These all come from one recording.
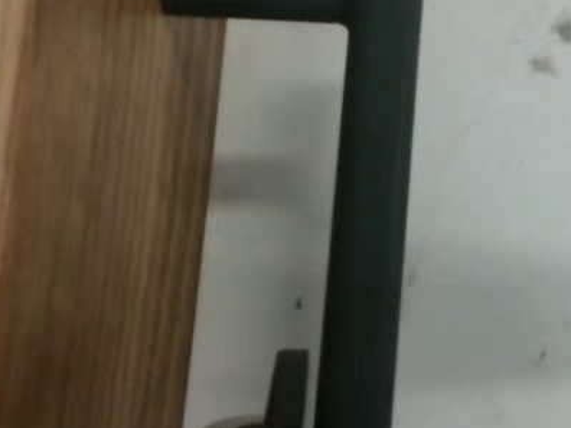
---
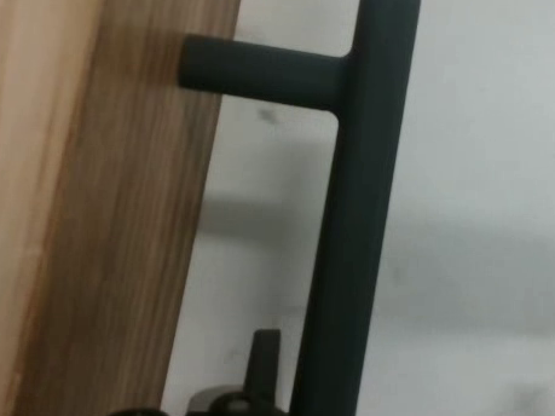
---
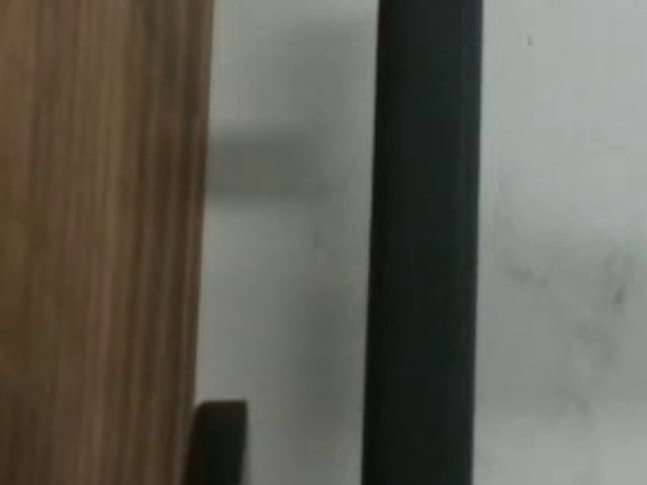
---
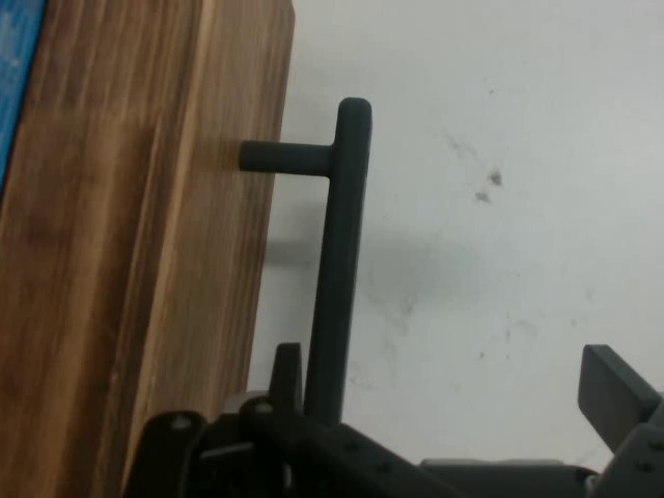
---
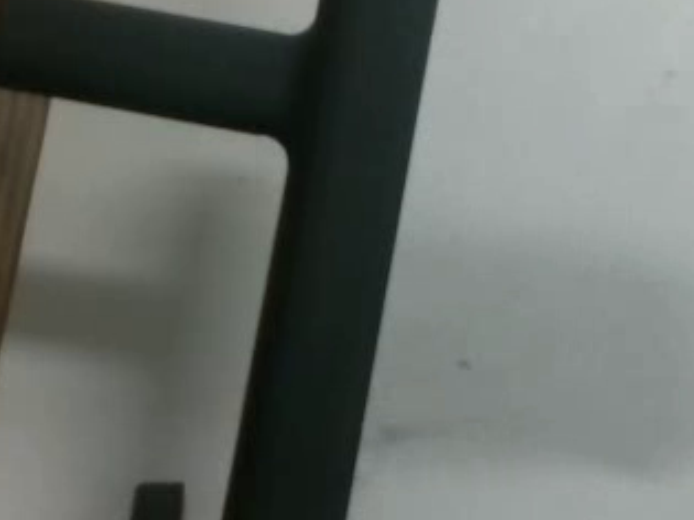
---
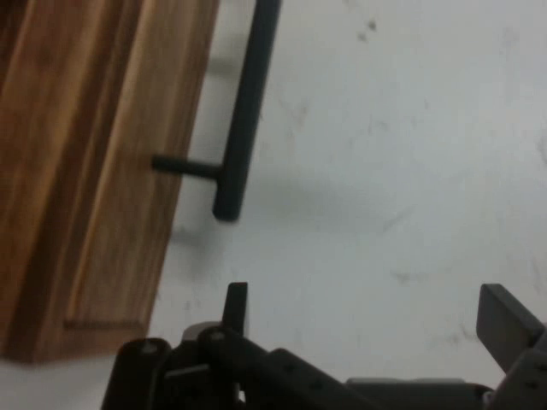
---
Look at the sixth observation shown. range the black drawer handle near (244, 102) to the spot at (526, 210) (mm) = 206
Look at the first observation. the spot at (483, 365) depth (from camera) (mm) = 238
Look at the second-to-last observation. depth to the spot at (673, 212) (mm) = 254
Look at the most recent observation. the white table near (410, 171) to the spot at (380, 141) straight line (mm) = 31
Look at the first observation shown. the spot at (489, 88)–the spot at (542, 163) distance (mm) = 27
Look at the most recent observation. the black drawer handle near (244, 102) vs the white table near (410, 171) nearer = black drawer handle
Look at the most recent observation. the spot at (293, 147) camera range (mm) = 383
